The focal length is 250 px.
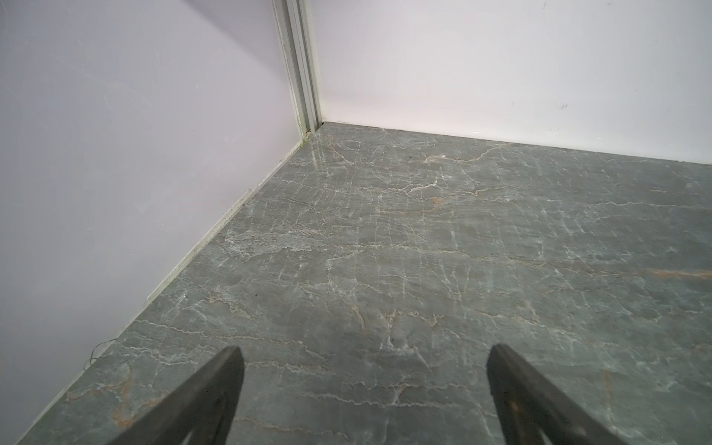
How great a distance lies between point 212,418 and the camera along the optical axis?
8.3cm

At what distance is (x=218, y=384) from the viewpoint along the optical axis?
0.08 metres

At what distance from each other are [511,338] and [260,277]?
0.21 m

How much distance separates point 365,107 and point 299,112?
11.9 cm

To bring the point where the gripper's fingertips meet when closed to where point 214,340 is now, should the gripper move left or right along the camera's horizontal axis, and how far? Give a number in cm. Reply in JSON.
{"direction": "left", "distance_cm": 11.2}

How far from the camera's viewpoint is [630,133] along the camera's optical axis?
0.34m

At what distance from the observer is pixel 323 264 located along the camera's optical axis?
0.779ft

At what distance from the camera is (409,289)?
214mm

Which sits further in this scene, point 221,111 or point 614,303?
point 221,111

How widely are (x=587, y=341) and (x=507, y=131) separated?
0.979ft

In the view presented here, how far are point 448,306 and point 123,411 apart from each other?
236 millimetres

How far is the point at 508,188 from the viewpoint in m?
0.30

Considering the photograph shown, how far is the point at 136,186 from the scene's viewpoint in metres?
0.24

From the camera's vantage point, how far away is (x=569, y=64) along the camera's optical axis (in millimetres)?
322

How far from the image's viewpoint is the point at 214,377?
82mm

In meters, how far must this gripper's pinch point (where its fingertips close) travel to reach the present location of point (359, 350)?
0.10

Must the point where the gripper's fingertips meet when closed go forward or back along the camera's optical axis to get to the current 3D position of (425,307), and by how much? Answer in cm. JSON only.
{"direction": "forward", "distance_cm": 10.8}

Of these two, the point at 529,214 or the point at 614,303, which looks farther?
the point at 529,214

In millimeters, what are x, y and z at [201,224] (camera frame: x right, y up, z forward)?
(-200, -7, 314)

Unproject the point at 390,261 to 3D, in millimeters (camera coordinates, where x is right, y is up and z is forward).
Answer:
(28, -37, 236)

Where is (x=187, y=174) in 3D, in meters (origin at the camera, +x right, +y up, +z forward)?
(-0.198, 0.048, 0.287)

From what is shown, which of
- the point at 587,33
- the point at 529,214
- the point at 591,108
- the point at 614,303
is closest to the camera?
the point at 614,303

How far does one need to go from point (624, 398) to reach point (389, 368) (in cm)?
14.4

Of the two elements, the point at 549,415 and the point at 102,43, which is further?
the point at 102,43

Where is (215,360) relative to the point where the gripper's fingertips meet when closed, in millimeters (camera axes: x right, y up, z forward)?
(-48, 7, -10)

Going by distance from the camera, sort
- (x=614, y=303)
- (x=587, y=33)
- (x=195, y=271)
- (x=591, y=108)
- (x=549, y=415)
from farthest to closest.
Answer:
(x=591, y=108) > (x=587, y=33) > (x=195, y=271) > (x=614, y=303) > (x=549, y=415)

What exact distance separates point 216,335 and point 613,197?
0.42 meters
